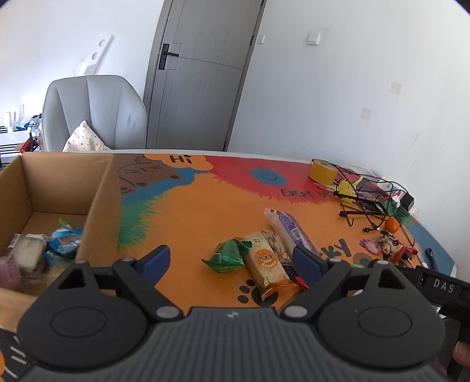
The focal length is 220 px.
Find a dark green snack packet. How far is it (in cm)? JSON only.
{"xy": [227, 257], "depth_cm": 24.6}
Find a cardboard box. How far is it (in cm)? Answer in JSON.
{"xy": [53, 182], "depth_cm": 22.6}
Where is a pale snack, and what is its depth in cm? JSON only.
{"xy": [263, 263], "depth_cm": 26.1}
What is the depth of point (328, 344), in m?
0.044
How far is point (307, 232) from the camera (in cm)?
38.3
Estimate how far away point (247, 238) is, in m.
0.289
